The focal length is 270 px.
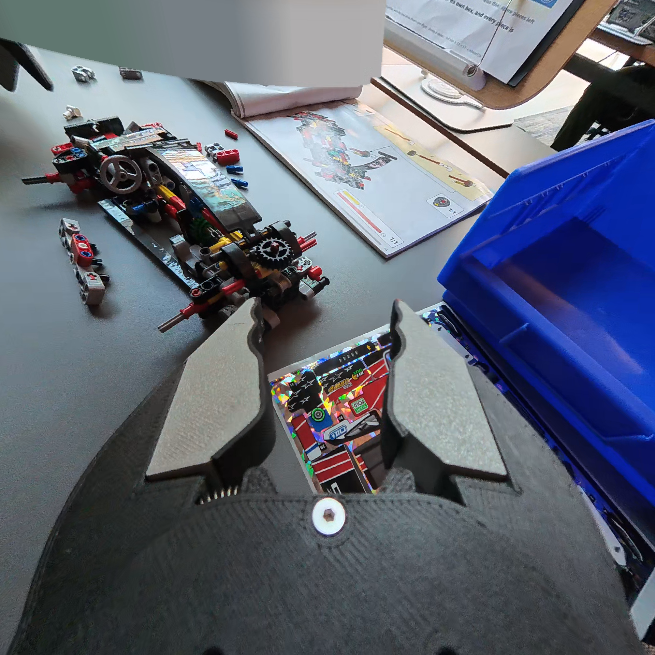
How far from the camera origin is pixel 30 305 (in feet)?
0.559

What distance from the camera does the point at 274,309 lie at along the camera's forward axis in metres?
0.183

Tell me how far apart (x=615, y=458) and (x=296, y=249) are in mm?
237

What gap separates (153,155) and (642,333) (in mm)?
413

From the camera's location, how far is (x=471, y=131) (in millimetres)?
423

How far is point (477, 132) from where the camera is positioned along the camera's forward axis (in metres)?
0.425

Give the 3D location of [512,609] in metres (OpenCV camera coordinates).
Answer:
(0.027, 0.041, 0.040)

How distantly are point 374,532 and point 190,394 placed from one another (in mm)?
59

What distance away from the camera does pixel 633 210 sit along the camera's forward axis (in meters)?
0.297

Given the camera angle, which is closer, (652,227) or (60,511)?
(60,511)

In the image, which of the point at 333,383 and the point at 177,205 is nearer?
the point at 333,383

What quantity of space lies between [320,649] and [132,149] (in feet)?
0.824

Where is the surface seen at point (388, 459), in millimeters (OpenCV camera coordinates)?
(17, 37, 78)

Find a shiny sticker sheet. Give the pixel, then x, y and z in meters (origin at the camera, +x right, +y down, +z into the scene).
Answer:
(333,407), at (0.004, 0.050, 0.170)

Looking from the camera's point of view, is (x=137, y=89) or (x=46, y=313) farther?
(x=137, y=89)

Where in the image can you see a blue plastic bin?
[567, 283]

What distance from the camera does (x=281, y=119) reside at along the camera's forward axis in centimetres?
33.5

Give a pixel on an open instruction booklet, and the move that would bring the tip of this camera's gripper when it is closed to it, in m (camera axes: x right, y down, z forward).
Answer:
[372,170], offset (0.051, -0.165, 0.160)

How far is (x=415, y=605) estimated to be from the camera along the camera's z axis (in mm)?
40

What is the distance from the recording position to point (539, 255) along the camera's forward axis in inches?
11.13
